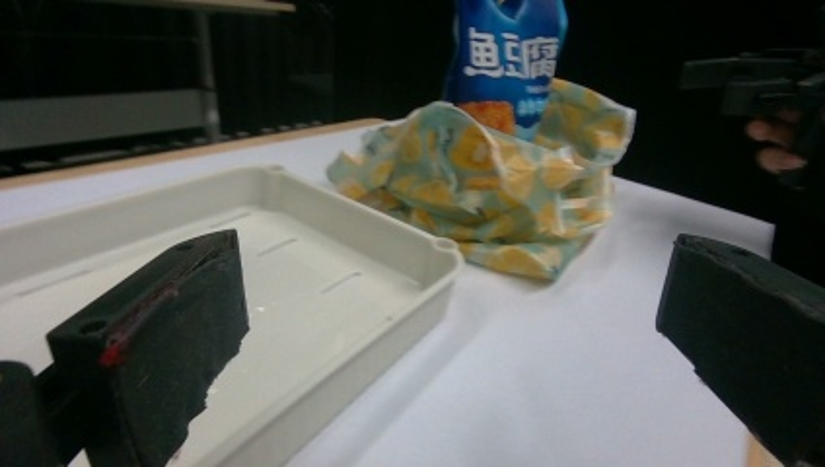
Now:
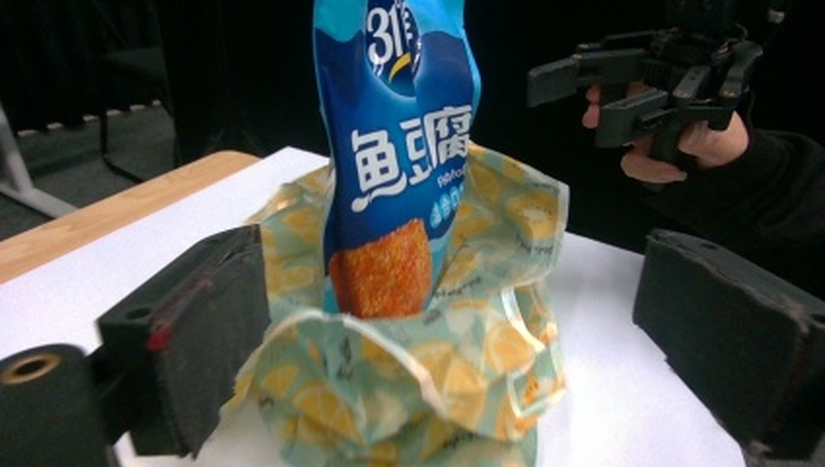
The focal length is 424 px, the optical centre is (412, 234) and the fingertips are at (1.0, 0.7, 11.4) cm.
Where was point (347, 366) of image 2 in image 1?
[449, 144]
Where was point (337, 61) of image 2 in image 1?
out of view
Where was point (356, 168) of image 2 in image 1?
[470, 49]
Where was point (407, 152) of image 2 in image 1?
[505, 54]
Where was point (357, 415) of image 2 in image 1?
[450, 181]
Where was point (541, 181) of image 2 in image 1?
[613, 107]
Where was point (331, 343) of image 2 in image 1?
[444, 125]
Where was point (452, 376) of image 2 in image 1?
[513, 160]
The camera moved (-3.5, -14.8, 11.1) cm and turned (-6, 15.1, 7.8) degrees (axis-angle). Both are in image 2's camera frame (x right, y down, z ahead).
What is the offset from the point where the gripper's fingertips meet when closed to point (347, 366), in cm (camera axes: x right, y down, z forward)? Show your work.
In image 1: (449, 144)
Lens distortion: small
Without the rotation = (449, 144) rotated by (6, -15.1, -7.8) degrees = (320, 98)
Shift in y = 98 - 366 = -268 px
Pixels from centre = 98 - 234 = -136 px
Depth = (focal length * move down - pixels from centre * move ahead) / shift = (424 * (-14.8) - (-136) * 11.1) / (-268) = (-6275.2 - (-1509.6)) / (-268) = -4765.6 / (-268) = 17.8 cm
Right of the camera = (x - centre x) * depth / focal length = (347 - 412) * 17.8 / 424 = -2.7 cm
Down from the camera = (y - centre y) * depth / focal length = (366 - 234) * 17.8 / 424 = 5.5 cm
From the fingertips = (right, down, depth) - fingertips = (-2.7, 5.5, 17.8) - (1.0, 0.7, 11.4) = (-3.7, 4.8, 6.4) cm
Is that point where the fingertips would close? no
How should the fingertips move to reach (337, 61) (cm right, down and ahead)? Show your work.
In image 1: out of view, so can't triangulate
Depth by eye ~ 17.8 cm
Right of the camera = (x - centre x) * depth / focal length = (337 - 412) * 17.8 / 424 = -3.1 cm
Down from the camera = (y - centre y) * depth / focal length = (61 - 234) * 17.8 / 424 = -7.3 cm
From the fingertips = (right, down, depth) - fingertips = (-3.1, -7.3, 17.8) - (1.0, 0.7, 11.4) = (-4.1, -8.0, 6.4) cm
Is that point where the fingertips would close? no
